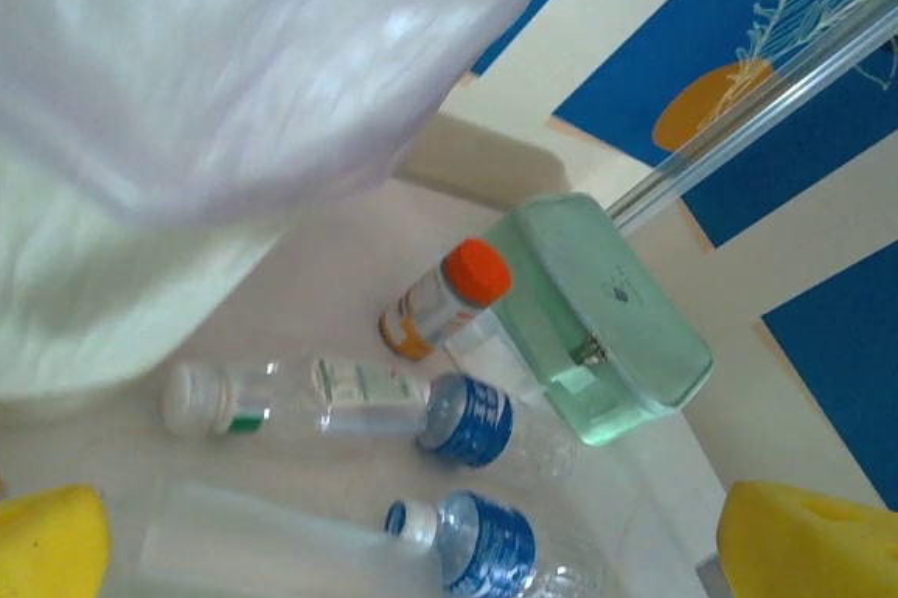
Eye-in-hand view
Which horizontal direction must the bin located at x=44, y=305 itself travel to be centred in the picture?
Answer: Right.
Which way — left or right — should the gripper slide to line up with the orange bottle?
Answer: Right.
Is the bin located at x=44, y=305 at a larger or smaller distance from the camera than the orange bottle? Say farther or closer.
Answer: Closer.
